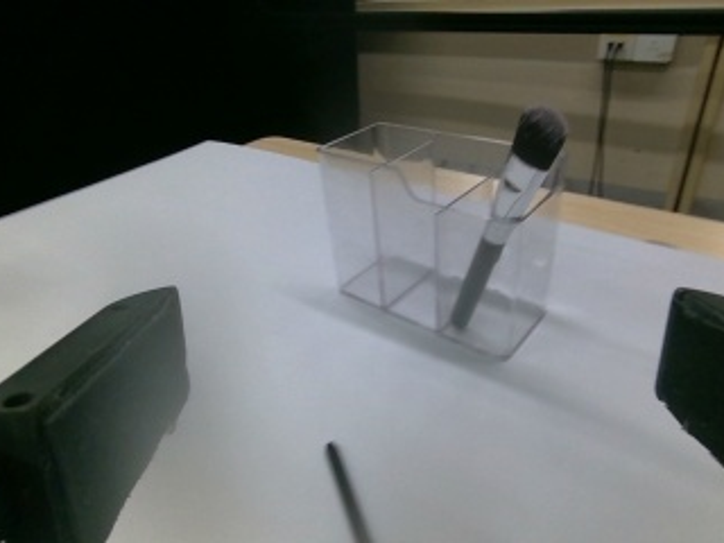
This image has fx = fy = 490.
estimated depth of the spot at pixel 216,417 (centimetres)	25.3
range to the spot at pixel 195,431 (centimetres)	24.7
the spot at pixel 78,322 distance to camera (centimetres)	33.5
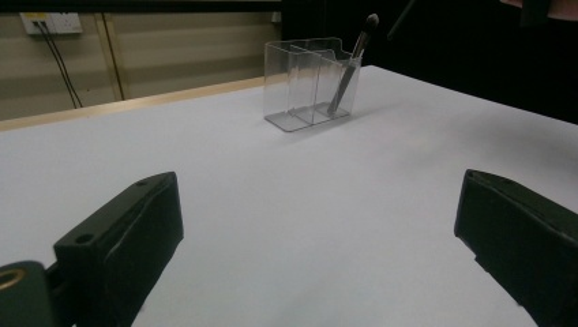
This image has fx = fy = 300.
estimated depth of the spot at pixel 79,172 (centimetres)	27.9
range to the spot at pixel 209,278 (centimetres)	19.4
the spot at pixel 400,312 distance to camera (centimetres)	18.4
